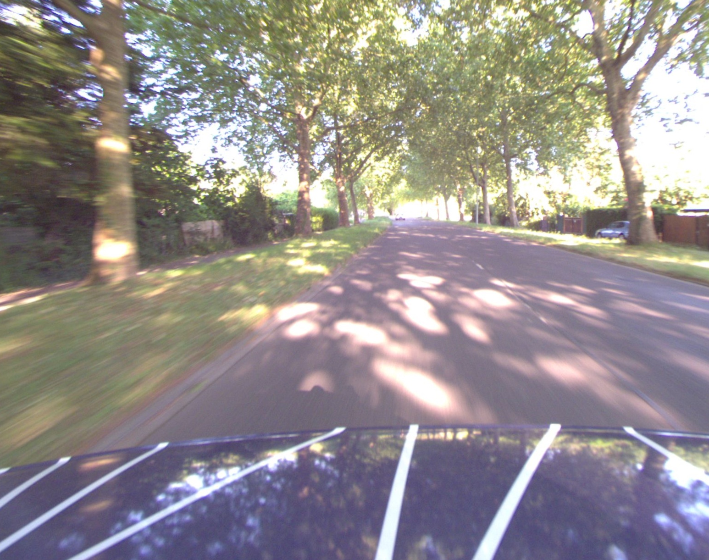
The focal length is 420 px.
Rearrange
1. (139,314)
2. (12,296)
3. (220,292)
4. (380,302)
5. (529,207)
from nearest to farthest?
(139,314) → (380,302) → (220,292) → (12,296) → (529,207)

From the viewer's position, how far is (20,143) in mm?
7619

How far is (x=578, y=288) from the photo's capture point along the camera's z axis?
8.25 m

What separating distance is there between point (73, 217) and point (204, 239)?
26.2 ft

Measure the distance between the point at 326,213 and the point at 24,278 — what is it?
40.4 meters

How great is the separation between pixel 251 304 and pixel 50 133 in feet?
14.6

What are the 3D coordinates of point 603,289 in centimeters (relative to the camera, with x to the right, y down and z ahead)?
(508, 22, 795)

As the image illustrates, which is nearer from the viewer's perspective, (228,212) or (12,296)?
(12,296)

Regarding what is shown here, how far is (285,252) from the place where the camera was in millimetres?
15778

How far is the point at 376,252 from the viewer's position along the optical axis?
16613 mm

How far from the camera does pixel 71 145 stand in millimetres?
7982

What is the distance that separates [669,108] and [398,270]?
15549 mm

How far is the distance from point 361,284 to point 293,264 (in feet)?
10.0

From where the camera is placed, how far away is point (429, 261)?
13378 mm

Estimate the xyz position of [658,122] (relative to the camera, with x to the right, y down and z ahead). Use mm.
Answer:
(14283, -7250, 16866)

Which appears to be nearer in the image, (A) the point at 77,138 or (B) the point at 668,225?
(A) the point at 77,138

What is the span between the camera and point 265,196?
31.4m

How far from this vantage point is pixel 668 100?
52.8ft

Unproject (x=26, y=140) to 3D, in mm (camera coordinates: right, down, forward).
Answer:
(-5186, -2297, 7294)

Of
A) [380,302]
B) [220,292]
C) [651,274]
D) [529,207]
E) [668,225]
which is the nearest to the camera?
[380,302]

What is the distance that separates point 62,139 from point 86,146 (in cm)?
48

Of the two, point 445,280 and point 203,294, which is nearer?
point 203,294

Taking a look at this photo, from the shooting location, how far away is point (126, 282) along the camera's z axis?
28.5 ft
